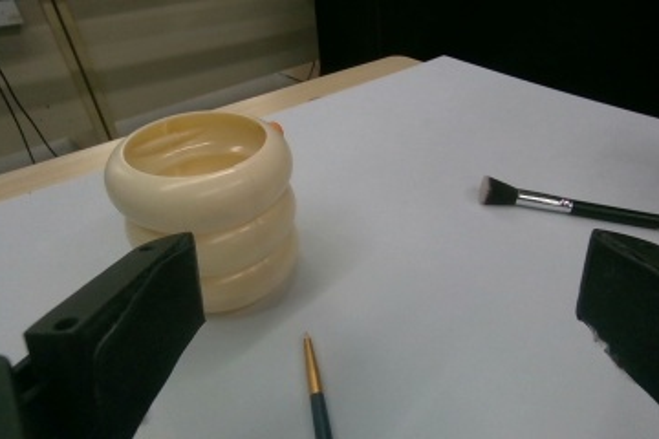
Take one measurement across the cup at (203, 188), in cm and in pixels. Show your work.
Physical size ≈ 12.6 cm
Edge pixels: (179, 115), (243, 306)
Size in pixels = sqrt((243 - 179)^2 + (306 - 115)^2) = 201 px
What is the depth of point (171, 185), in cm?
19.4
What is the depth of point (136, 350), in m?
0.067
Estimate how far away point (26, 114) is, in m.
1.112
